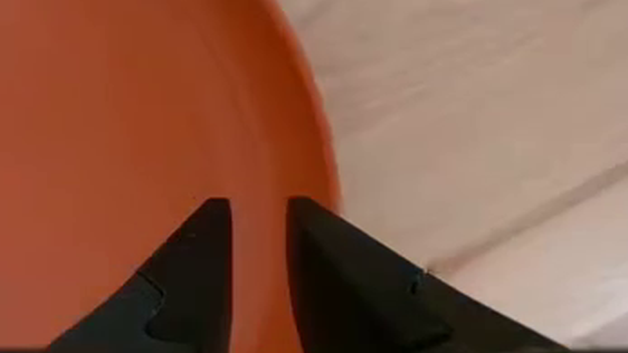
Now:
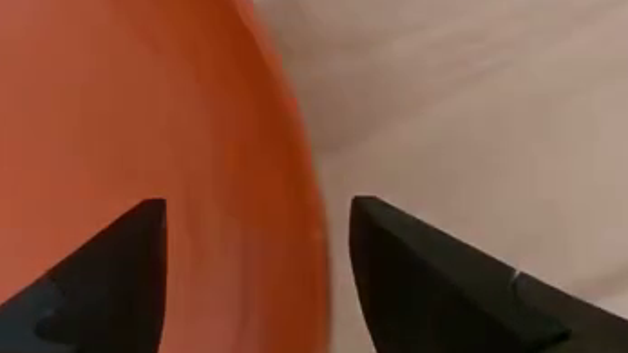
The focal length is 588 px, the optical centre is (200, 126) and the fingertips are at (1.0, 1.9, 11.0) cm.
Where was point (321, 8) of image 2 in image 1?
[314, 37]
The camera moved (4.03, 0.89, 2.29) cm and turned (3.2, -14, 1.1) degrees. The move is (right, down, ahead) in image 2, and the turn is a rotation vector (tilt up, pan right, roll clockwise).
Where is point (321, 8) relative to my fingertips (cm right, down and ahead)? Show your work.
Match in image 1: (314, 37)
Lens distortion: small
Without the rotation = (314, 37) rotated by (-3.2, 14, -1.1) degrees = (471, 61)
Parallax in x = 471 - 321 = 150 px
Pixels from centre = 471 - 200 = 271 px
Depth = (focal length · move right - pixels from centre · move ahead) / parallax = (588 · 4.03 - 271 · 2.29) / 150 = (2369.64 - 620.59) / 150 = 1749.05 / 150 = 11.7 cm
Right of the camera = (x - centre x) · depth / focal length = (321 - 200) · 11.7 / 588 = 2.4 cm
Down from the camera = (y - centre y) · depth / focal length = (8 - 126) · 11.7 / 588 = -2.3 cm
From the fingertips = (right, down, depth) - fingertips = (2.4, -2.3, 11.7) - (1.0, 1.9, 11.0) = (1.4, -4.2, 0.7) cm
Would the fingertips close on that exact spot? no
